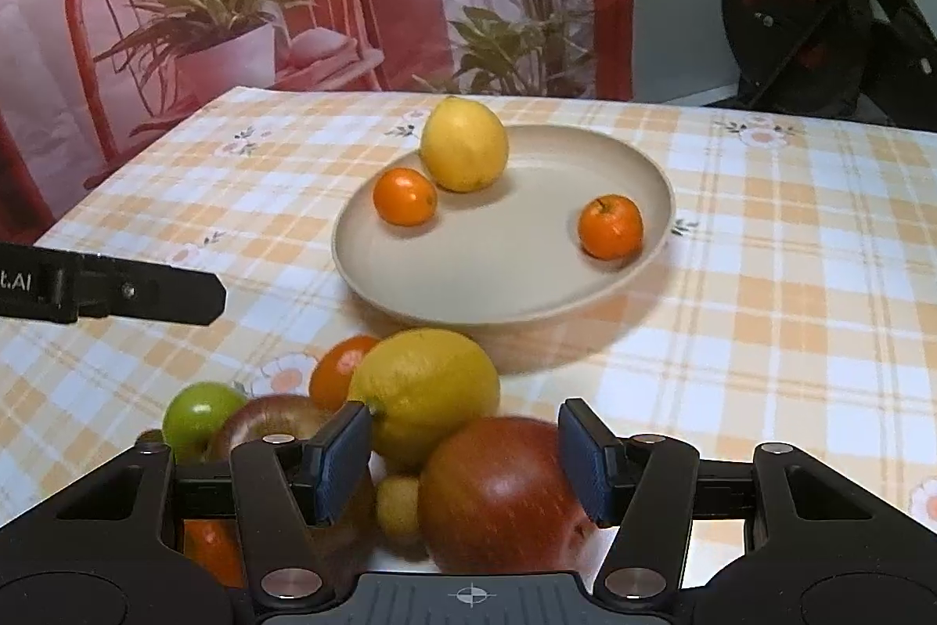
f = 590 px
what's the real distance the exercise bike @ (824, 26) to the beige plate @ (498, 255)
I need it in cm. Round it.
113 cm.
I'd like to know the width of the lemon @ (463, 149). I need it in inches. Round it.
2 in.
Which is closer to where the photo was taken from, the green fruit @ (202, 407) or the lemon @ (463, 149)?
The green fruit.
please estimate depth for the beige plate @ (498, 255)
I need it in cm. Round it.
33 cm.
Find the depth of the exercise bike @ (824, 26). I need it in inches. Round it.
39 in.
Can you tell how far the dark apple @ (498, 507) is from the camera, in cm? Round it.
16 cm.
